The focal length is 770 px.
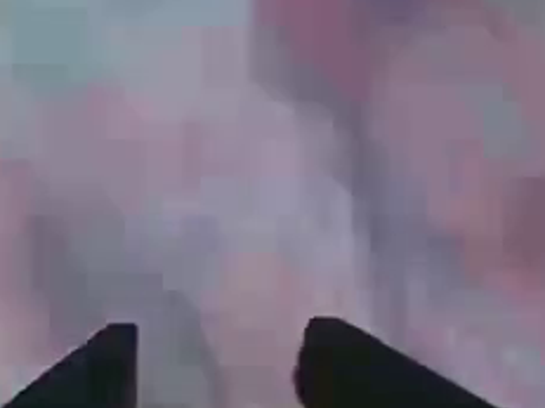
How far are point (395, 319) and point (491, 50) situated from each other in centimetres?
8.3

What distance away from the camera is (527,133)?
21.1cm

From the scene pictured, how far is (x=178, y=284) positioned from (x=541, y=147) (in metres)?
0.100

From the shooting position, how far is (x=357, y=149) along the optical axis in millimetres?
207

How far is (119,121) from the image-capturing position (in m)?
0.208

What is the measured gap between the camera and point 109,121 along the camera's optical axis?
0.683ft

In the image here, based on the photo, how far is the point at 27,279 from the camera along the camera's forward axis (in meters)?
0.187

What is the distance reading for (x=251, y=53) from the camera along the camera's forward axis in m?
0.219

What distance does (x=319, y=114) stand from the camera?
21.1 cm

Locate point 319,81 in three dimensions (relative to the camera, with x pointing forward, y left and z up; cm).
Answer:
(21.6, -1.2, 3.4)

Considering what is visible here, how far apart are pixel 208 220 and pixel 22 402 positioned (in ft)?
0.404

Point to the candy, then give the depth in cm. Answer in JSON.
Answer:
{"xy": [399, 107], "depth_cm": 21.3}

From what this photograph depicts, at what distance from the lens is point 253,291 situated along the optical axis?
189 millimetres

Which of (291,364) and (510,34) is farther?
(510,34)

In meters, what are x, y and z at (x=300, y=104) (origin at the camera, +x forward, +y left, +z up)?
(0.213, -0.007, 0.027)

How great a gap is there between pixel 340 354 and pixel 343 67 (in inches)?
5.34
